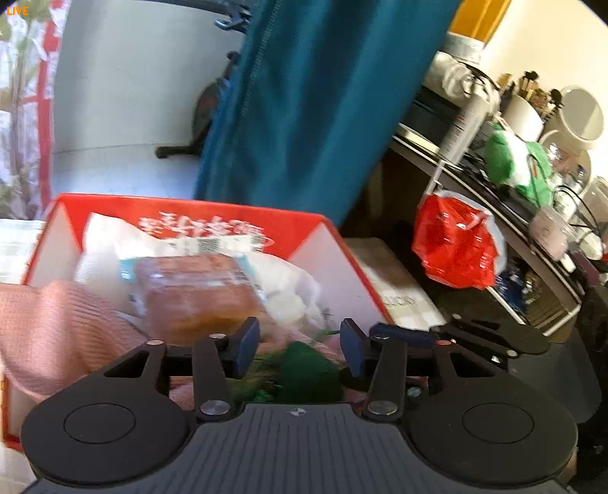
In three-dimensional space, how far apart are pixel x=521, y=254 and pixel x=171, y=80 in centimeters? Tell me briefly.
Roughly 195.3 centimeters.
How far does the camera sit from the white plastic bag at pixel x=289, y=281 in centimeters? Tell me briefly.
That's 28.7 centimeters.
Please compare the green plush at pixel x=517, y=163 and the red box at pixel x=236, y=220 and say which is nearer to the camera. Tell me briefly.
It looks like the red box is nearer.
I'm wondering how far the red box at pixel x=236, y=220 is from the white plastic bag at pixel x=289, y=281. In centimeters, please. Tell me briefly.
Somewhere around 8.7 centimeters.
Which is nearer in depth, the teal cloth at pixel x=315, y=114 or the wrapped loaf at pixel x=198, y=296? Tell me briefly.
Looks like the wrapped loaf.
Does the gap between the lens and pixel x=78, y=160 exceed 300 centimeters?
No
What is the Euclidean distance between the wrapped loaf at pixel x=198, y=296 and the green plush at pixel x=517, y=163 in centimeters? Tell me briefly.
~57.4 centimeters
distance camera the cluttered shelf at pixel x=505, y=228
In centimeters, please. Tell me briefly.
Approximately 37.7 centimeters.
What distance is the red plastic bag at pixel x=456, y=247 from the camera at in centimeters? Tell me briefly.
Maybe 38.2 centimeters.
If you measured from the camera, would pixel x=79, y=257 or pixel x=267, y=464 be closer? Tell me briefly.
Pixel x=267, y=464 is the nearer one.
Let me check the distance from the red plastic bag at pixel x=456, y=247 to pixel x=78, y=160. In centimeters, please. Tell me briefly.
About 191.9 centimeters.
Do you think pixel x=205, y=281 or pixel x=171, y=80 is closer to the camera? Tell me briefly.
Pixel x=205, y=281 is closest.
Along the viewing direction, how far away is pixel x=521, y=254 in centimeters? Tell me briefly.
Somewhere near 36.9 centimeters.
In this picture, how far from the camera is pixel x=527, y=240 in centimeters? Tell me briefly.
Looks like 34.5 centimeters.
